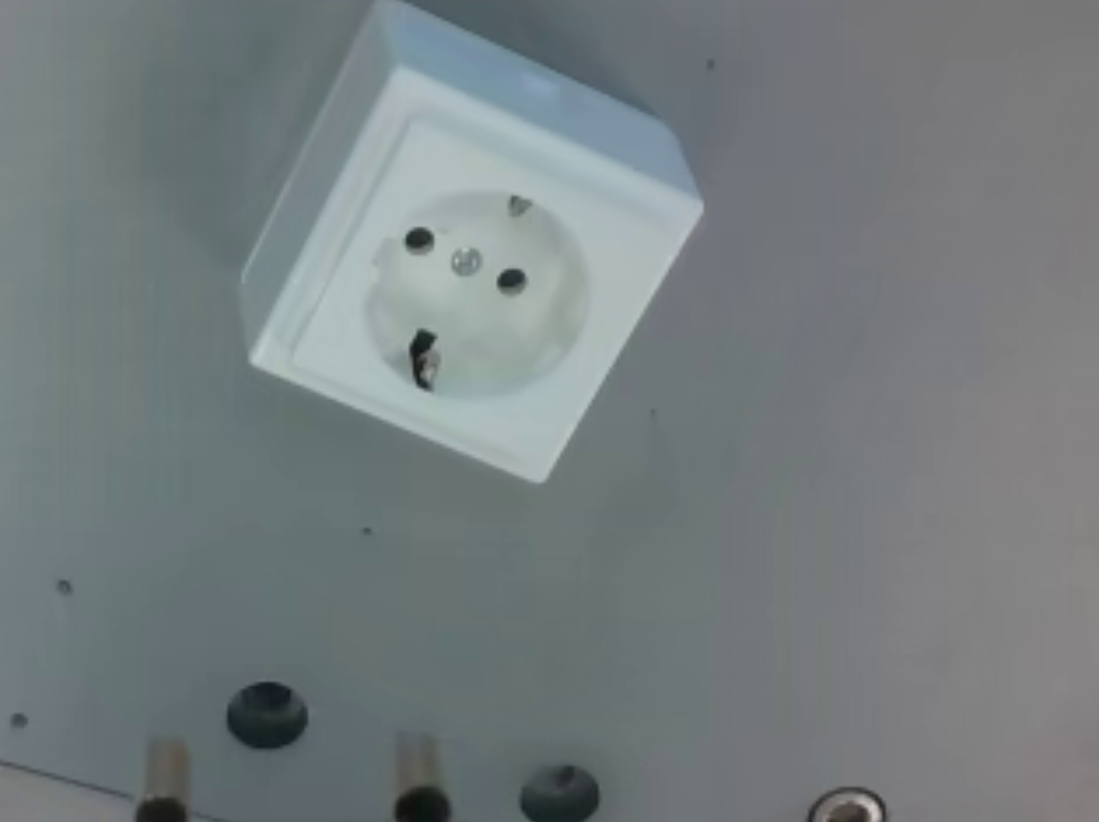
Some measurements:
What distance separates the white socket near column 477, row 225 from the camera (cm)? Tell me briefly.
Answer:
The white socket near column 477, row 225 is at a depth of 38.2 cm.
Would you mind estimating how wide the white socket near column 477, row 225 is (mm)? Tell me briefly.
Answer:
Width-wise, the white socket near column 477, row 225 comes in at 69 mm.
